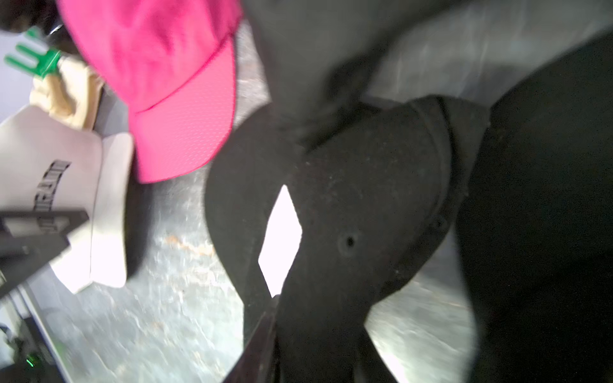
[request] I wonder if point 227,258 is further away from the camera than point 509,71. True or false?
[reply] True.
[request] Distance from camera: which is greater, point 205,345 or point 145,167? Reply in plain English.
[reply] Looking at point 205,345 and point 145,167, the one further back is point 145,167.
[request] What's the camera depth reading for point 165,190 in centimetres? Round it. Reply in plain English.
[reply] Point 165,190 has a depth from the camera of 24 cm.
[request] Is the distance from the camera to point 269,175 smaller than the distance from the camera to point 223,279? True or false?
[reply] True.
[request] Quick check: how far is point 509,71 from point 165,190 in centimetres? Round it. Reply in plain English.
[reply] The segment joining point 509,71 and point 165,190 has a length of 31 cm.
